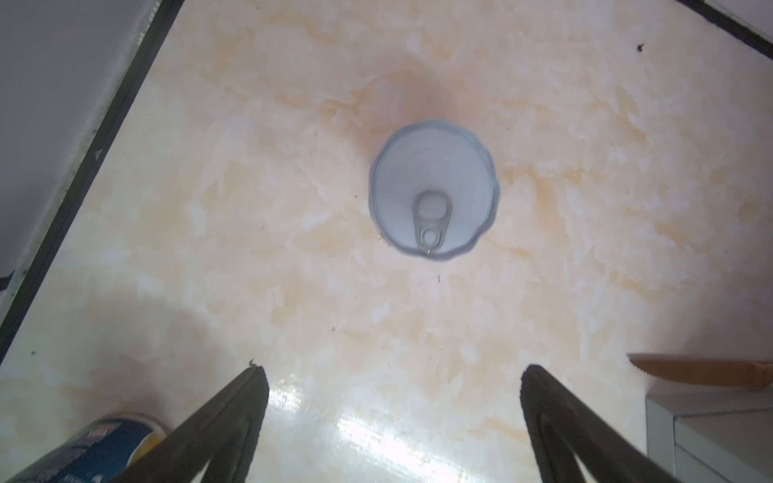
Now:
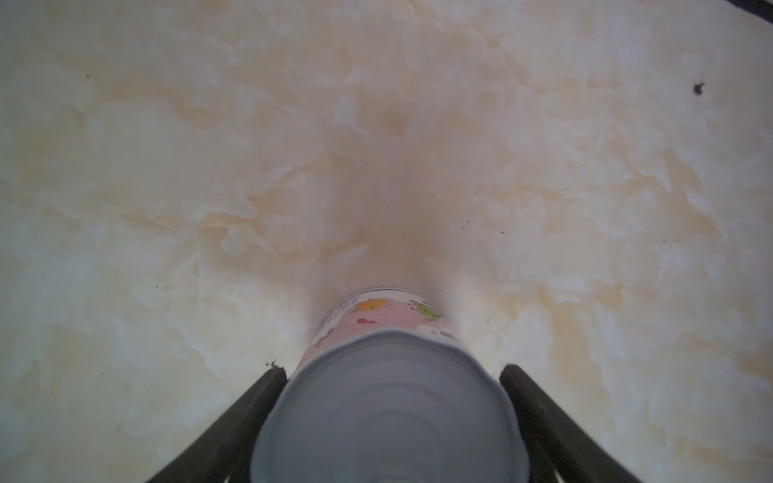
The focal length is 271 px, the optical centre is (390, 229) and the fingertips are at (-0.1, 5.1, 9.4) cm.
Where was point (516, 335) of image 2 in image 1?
[512, 194]
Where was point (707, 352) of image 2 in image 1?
[635, 219]
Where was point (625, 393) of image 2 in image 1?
[580, 239]
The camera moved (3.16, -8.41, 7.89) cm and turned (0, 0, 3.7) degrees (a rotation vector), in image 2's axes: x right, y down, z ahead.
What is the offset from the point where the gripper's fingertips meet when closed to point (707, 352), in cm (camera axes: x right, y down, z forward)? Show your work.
Match in image 1: (635, 219)
Lens distortion: small
Without the rotation = (635, 219) rotated by (0, 0, -3.7) degrees = (634, 203)
Disparity in y = 203 − 352 = -149 px
Pixels from centre = 203 − 229 = -26 px
Depth = (focal length × move down − pixels from centre × move ahead) ÷ disparity = (271 × (-8.41) − (-26) × 7.89) ÷ (-149) = (-2279.11 − (-205.14)) ÷ (-149) = -2073.97 ÷ (-149) = 13.9 cm
Right of the camera ≈ 16.3 cm
Down from the camera ≈ 6.0 cm
From the fingertips = (right, down, depth) − fingertips = (16.3, 6.0, 13.9) − (-0.1, 5.1, 9.4) = (16.4, 0.9, 4.5) cm
Between the fingers? no
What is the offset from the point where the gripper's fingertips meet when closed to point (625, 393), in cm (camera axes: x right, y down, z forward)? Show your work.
Match in image 1: (580, 239)
Lens distortion: small
Without the rotation = (580, 239) rotated by (0, 0, -3.7) degrees = (580, 227)
Disparity in y = 227 − 393 = -166 px
Pixels from centre = 227 − 229 = -2 px
Depth = (focal length × move down − pixels from centre × move ahead) ÷ disparity = (271 × (-8.41) − (-2) × 7.89) ÷ (-166) = (-2279.11 − (-15.78)) ÷ (-166) = -2263.33 ÷ (-166) = 13.6 cm
Right of the camera ≈ 11.8 cm
Down from the camera ≈ 7.7 cm
From the fingertips = (right, down, depth) − fingertips = (11.8, 7.7, 13.6) − (-0.1, 5.1, 9.4) = (11.9, 2.6, 4.2) cm
Between the fingers? no
